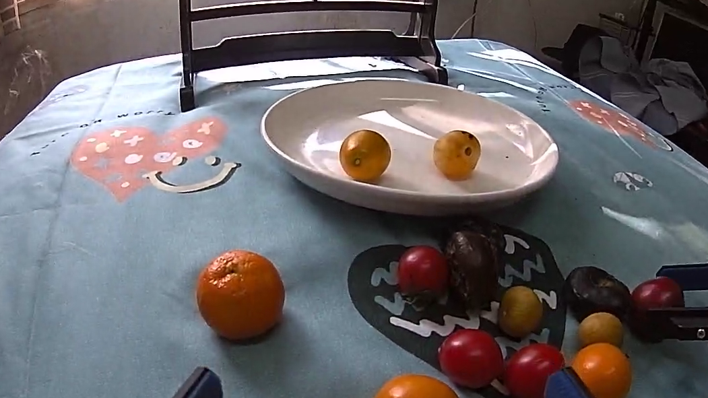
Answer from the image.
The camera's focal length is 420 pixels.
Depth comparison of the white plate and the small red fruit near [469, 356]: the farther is the white plate.
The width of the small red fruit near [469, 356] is 3.1 cm.
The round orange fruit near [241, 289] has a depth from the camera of 18.7 cm.
